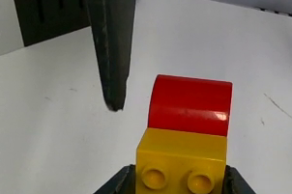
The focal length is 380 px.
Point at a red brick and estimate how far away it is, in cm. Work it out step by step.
Pixel: (190, 104)
Edge pixels: (151, 100), (231, 109)
Size in the image = sqrt((231 - 151)^2 + (109 - 100)^2) = 81 px
Physical size ≈ 3.1 cm
Distance from the camera = focal length * physical size / size in the image = 380 * 3.1 / 81 = 14.5 cm
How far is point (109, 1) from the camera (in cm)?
12.7
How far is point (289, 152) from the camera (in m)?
0.546
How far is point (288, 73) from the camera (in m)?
0.640
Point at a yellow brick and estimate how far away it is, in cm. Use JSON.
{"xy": [181, 183], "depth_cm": 13.4}
